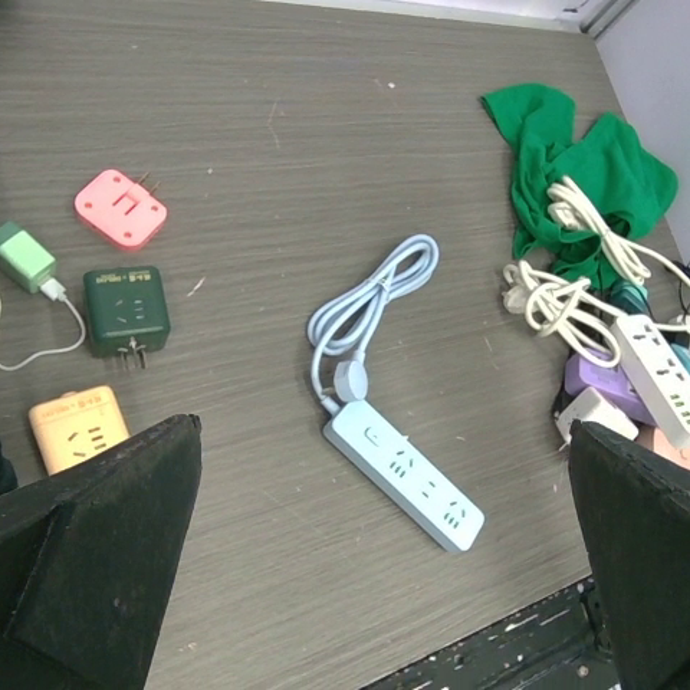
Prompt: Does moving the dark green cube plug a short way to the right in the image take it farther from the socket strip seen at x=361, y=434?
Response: no

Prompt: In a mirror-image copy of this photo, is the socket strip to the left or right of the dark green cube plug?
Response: left

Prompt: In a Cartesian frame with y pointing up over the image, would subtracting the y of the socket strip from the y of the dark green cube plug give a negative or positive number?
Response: positive

